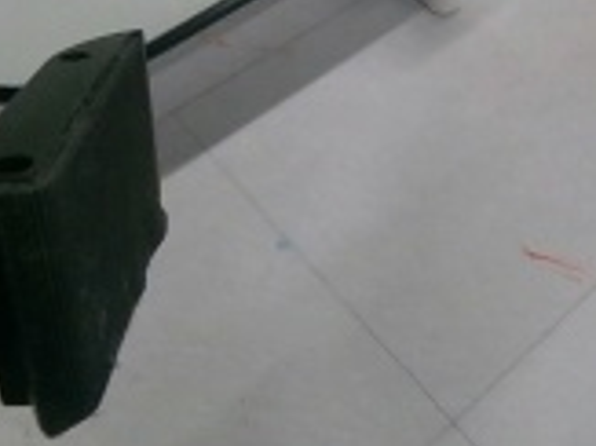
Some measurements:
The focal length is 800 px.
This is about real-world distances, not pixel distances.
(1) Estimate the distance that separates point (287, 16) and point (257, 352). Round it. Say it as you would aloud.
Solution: four inches
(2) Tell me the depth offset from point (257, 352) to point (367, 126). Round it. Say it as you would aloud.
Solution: one inch
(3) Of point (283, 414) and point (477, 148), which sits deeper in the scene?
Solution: point (477, 148)
